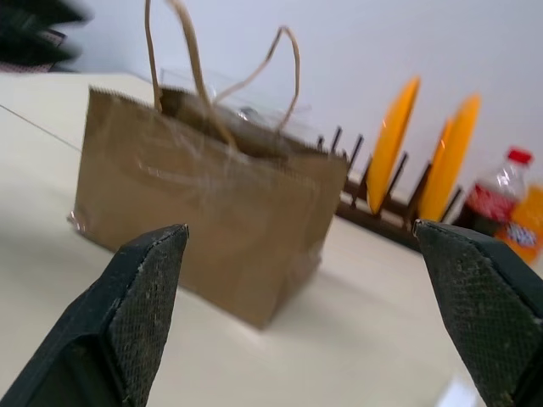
Q: Could you estimate how far the point at (x=283, y=220) is from the camera? No need to be exact.
A: About 0.23m
Q: Is it the case that the point at (x=477, y=349) is closer to the camera than the point at (x=203, y=289)? (yes/no)
A: Yes
Q: Next, the distance between the point at (x=477, y=349) and the point at (x=490, y=320). No need to be exact.
A: About 0.01m
